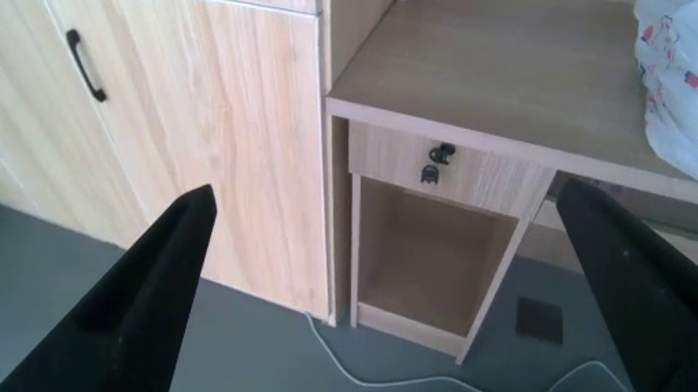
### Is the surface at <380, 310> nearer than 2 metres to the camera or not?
Yes.

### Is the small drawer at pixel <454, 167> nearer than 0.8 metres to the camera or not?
Yes.

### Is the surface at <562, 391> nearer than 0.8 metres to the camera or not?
No.

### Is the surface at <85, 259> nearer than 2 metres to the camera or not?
Yes.

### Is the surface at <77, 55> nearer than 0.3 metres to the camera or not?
No.

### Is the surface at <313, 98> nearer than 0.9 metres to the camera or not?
Yes.

